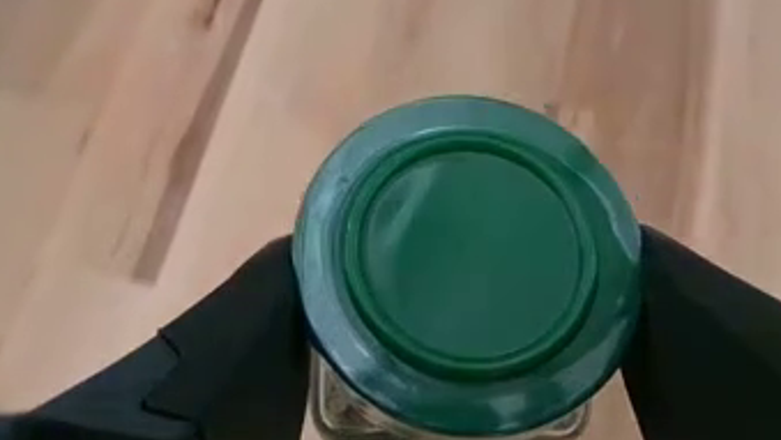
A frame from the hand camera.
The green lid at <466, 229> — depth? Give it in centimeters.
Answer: 9.2 cm
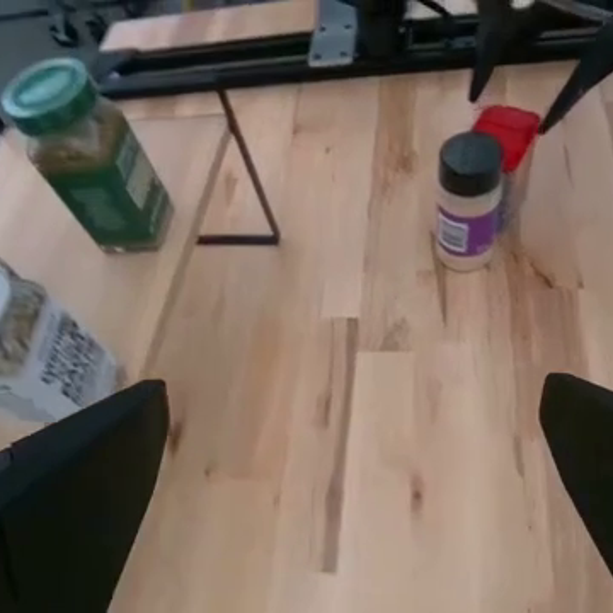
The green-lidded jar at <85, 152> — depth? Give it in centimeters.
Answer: 27.8 cm
